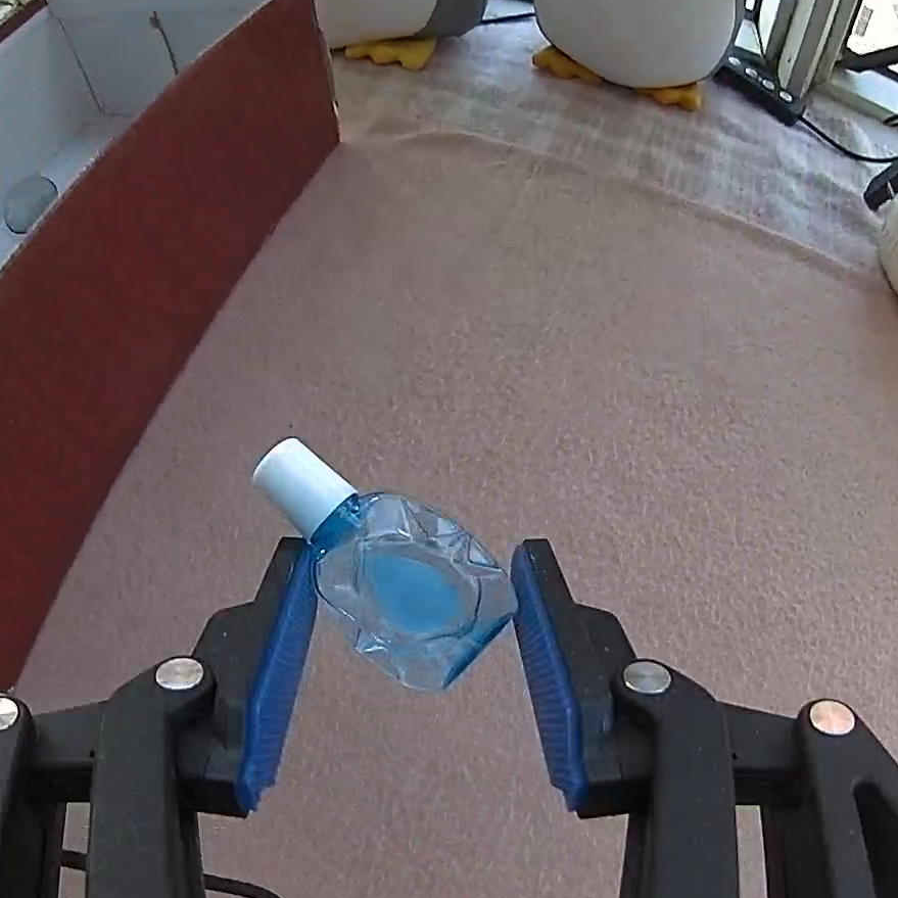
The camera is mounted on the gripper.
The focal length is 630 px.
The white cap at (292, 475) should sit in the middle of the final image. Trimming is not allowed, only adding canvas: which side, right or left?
Left.
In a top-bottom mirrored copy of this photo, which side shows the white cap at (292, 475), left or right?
Left.
